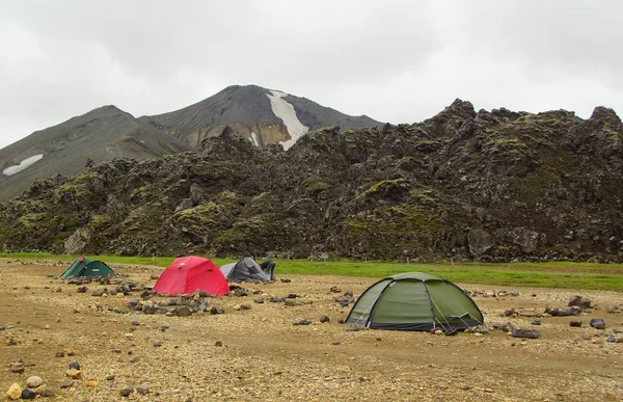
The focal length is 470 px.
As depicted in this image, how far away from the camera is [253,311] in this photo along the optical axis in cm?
2430

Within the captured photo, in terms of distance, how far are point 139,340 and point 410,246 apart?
65.9 metres

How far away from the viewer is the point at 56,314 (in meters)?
22.1

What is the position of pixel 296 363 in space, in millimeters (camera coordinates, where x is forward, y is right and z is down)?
(13797, -447, 4806)

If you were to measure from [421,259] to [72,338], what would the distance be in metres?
64.4

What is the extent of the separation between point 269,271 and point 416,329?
26540 mm

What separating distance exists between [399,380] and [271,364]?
383 cm

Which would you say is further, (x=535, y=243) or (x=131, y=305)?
(x=535, y=243)

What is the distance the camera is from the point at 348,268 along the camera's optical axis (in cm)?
5956

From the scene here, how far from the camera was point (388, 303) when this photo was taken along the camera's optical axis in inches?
777

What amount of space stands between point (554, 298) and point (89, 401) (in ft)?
94.3

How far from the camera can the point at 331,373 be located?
12.7m

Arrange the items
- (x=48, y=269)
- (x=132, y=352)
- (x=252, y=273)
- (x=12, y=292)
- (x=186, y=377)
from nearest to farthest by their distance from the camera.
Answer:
(x=186, y=377), (x=132, y=352), (x=12, y=292), (x=252, y=273), (x=48, y=269)

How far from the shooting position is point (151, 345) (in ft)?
52.0

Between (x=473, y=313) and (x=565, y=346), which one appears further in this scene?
(x=473, y=313)

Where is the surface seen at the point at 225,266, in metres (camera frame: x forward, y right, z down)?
(42.47, -7.82, 5.97)

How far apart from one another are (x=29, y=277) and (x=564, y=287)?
47944 millimetres

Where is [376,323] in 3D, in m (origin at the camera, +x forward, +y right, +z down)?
(19.36, 2.70, 5.10)

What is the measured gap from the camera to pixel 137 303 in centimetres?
2511

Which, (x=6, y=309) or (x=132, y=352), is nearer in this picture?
(x=132, y=352)

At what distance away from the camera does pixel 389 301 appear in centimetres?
1978

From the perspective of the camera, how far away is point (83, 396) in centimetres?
1065

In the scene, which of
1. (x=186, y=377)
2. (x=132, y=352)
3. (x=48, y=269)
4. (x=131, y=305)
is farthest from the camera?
(x=48, y=269)
